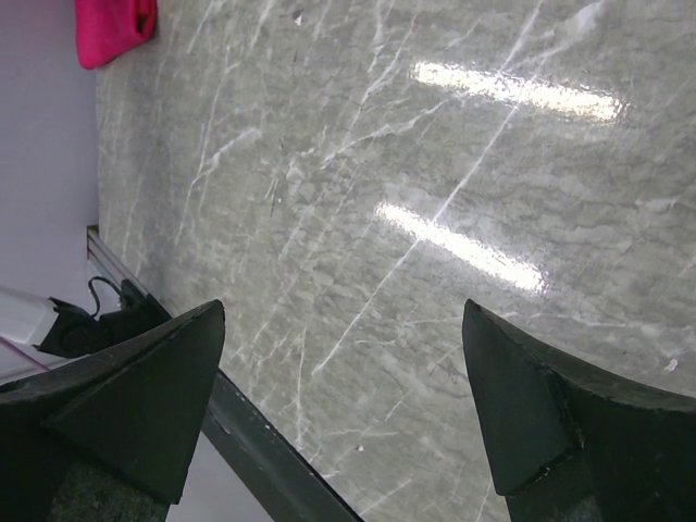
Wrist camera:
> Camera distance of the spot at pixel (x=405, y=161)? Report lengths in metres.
approx. 0.31 metres
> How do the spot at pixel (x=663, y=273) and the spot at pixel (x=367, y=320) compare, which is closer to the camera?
the spot at pixel (x=663, y=273)
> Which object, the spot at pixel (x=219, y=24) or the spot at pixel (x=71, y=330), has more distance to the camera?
the spot at pixel (x=71, y=330)
